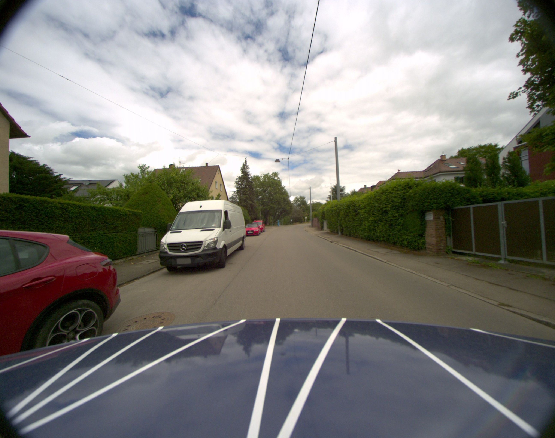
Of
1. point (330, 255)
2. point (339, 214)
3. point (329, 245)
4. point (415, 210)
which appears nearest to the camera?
point (415, 210)

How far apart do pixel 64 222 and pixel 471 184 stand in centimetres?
1574

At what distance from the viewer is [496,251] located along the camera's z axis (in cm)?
562

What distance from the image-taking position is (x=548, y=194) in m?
7.40

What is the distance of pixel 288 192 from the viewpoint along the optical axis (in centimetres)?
5836

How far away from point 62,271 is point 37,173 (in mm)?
29598

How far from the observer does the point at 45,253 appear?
2230 mm

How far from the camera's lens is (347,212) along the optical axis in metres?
15.0

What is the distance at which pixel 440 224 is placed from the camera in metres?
7.07

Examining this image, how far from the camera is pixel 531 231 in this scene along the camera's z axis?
4835 millimetres

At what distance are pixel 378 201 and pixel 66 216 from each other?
40.6 ft

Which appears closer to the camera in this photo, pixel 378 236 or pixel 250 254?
pixel 250 254

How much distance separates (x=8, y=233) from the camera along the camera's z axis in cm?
448

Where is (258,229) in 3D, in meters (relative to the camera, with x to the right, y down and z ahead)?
(-2.30, 0.92, 21.96)

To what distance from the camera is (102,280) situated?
267 cm

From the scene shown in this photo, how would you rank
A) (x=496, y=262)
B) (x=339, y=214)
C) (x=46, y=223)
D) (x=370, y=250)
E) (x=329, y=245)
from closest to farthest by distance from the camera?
(x=46, y=223)
(x=496, y=262)
(x=370, y=250)
(x=329, y=245)
(x=339, y=214)

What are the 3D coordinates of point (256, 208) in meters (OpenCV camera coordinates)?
(-4.66, -2.73, 41.05)

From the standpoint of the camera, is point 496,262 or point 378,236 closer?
point 496,262

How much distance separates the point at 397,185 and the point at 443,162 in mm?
32934

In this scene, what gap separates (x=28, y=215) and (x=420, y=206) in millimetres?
11839

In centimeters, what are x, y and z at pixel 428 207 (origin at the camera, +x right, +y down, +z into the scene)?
(543, -50, 704)

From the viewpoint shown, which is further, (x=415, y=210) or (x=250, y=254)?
(x=250, y=254)

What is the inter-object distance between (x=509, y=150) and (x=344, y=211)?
23167mm
